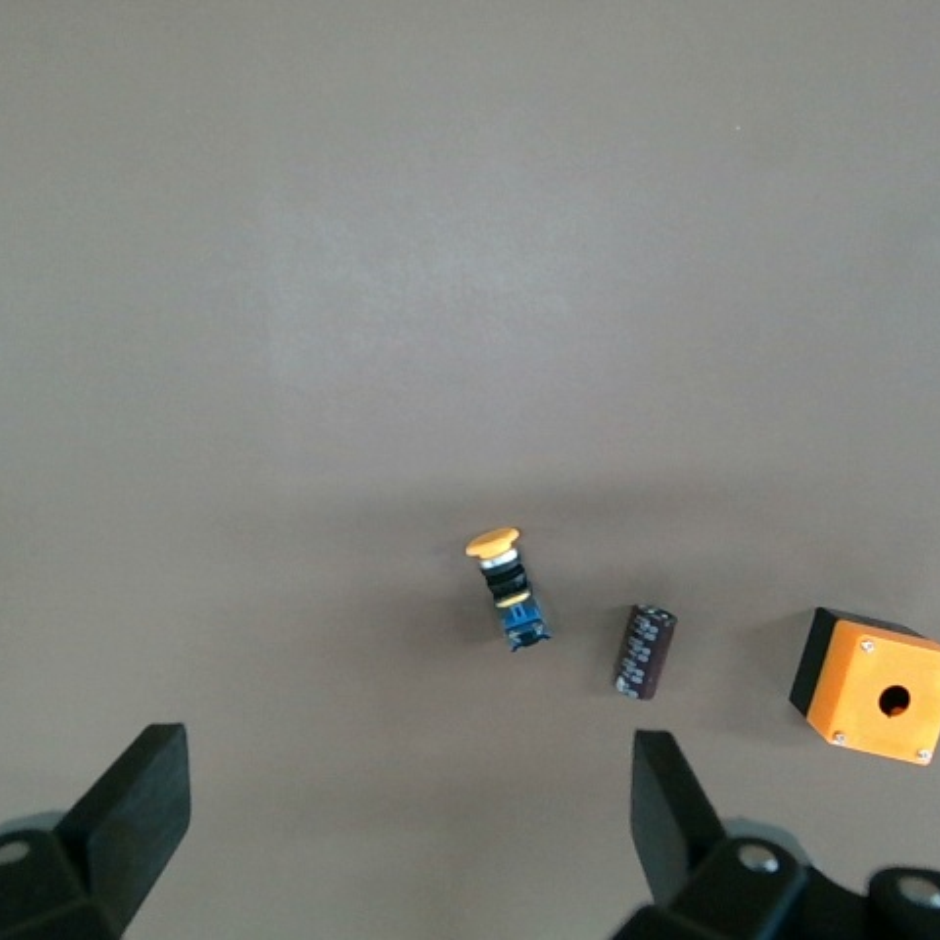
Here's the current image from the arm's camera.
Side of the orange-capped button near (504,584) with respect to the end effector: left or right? Right
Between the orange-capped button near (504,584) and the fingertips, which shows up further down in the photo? The fingertips
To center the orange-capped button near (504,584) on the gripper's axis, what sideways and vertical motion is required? Right: 3.9 cm / down: 5.7 cm
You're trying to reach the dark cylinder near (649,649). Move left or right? Right
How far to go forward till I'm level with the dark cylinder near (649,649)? Approx. 35.0 cm
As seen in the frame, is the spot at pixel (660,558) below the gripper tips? No
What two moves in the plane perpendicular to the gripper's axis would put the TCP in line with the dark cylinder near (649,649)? Right: 14.0 cm / down: 10.4 cm
